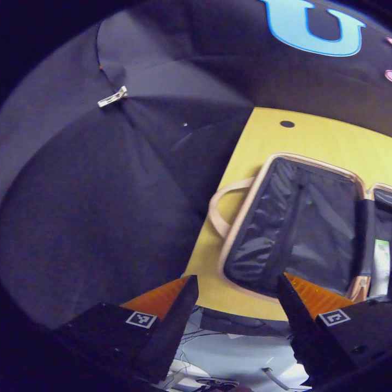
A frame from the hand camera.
Can you tell if the spot at <241, 276> is more than 87 mm away from the camera?
A. No
B. Yes
Answer: B
For this photo, is the spot at <165, 288> or the suitcase near <247, 218> closer to the camera?
A. the spot at <165, 288>
B. the suitcase near <247, 218>
Answer: A
Please identify which of the spot at <324, 171> and the spot at <373, 206> is nearest the camera.
A. the spot at <324, 171>
B. the spot at <373, 206>
Answer: B
Is it the spot at <160, 309> or the spot at <324, 282> that's closer to the camera?
A. the spot at <324, 282>
B. the spot at <160, 309>
Answer: B
Roughly how far is the suitcase near <247, 218> from the spot at <373, 206> in the actual scene?
A. 231 mm
B. 506 mm
C. 1107 mm
D. 2423 mm
Answer: A
Tell me how far into the scene the spot at <384, 189> sits, measured from the camera.
A. 122 mm
B. 185 mm
Answer: B
